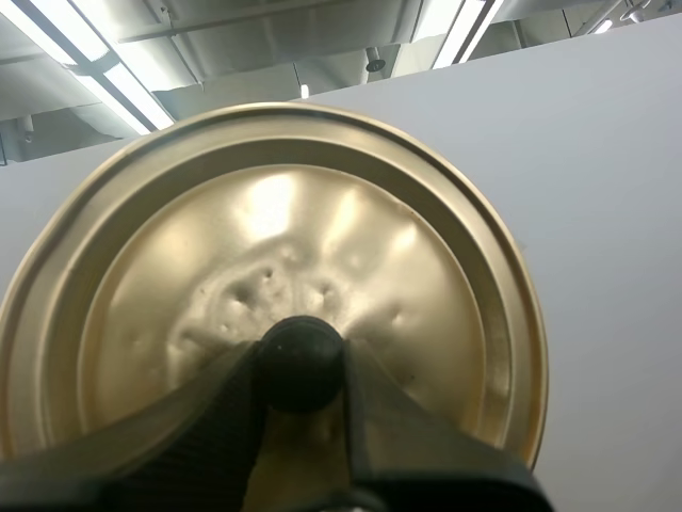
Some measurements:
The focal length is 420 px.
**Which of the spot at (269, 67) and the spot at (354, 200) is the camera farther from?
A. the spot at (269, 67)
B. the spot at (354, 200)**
A.

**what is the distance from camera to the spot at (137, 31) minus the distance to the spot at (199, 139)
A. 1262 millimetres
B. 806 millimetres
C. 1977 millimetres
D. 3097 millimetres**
C.

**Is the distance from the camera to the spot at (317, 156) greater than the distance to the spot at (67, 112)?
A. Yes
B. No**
B.

